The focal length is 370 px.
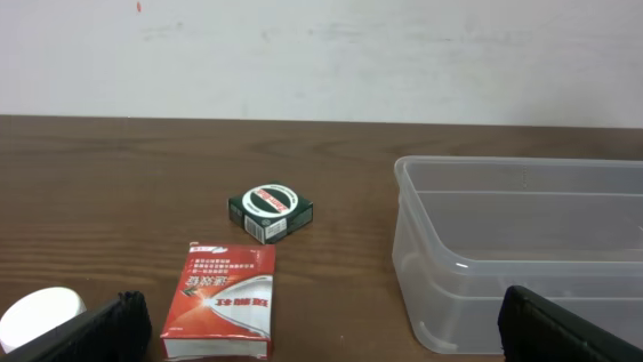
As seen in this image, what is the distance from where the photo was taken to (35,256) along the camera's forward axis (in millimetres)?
329

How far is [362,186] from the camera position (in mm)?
458

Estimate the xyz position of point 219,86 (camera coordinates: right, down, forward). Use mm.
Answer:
(-160, -149, 581)

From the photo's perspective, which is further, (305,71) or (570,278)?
(305,71)

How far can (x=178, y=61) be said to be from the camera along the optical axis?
1.830 feet

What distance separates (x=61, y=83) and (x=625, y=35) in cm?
88.5

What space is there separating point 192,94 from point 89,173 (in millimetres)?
202

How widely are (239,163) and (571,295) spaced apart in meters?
0.379

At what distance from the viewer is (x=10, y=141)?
507 millimetres

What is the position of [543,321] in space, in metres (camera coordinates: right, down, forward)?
(0.048, 0.031, 0.081)

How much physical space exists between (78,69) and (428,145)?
1.792 ft

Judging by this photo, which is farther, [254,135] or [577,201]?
[254,135]

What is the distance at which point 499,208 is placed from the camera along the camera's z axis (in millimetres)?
338

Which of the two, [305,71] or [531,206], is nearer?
[531,206]

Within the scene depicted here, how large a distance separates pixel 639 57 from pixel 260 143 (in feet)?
2.047

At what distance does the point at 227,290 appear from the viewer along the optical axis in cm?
27.1

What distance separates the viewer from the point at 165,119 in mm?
594

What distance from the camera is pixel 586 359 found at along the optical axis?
70 millimetres

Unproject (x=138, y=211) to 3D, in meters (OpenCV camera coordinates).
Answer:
(-0.195, 0.033, 0.392)

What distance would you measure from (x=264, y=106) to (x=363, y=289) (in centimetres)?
37.6

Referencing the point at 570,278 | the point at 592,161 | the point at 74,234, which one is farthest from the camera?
the point at 74,234

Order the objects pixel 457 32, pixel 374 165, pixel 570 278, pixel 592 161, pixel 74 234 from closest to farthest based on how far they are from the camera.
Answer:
pixel 570 278 → pixel 592 161 → pixel 74 234 → pixel 374 165 → pixel 457 32

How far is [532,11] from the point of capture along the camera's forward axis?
553mm
